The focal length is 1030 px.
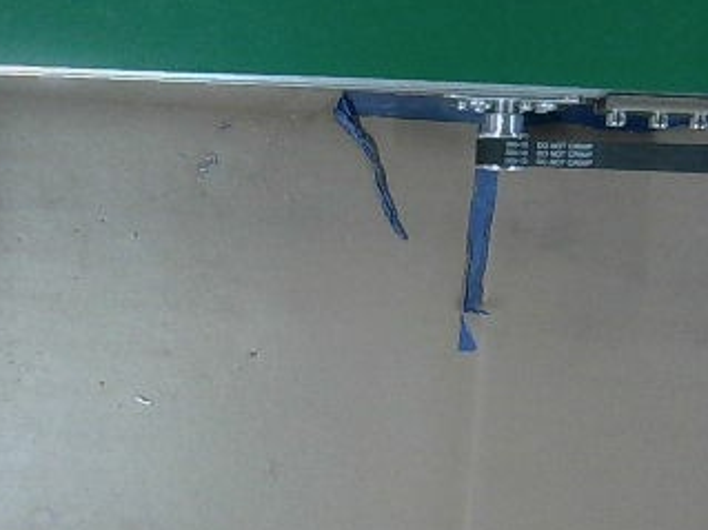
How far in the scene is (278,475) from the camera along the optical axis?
0.452m

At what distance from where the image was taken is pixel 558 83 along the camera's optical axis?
0.360 m

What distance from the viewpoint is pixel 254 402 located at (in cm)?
45.0

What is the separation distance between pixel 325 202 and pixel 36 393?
0.503ft

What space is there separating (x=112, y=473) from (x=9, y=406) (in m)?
0.054

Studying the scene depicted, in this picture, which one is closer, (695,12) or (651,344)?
(695,12)

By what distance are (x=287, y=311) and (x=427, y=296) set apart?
0.061m

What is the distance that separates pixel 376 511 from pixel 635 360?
13.0 centimetres

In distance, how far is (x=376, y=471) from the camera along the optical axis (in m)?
0.450

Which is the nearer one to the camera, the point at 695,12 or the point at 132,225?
the point at 695,12

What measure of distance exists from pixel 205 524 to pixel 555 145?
0.225 meters

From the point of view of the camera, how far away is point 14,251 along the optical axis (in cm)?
45.0

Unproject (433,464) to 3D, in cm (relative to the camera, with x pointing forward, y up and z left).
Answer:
(44.8, -8.7, -3.5)

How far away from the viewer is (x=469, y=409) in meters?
0.445

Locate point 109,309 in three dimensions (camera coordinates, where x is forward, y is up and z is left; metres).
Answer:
(0.450, -0.019, 0.106)

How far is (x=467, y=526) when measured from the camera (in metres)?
0.449

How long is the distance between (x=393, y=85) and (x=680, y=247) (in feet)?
0.496

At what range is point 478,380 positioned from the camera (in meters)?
0.444

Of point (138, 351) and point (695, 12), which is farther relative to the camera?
point (138, 351)

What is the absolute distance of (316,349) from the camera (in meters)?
0.447

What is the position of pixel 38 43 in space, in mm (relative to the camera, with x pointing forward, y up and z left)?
(369, 78, 111)
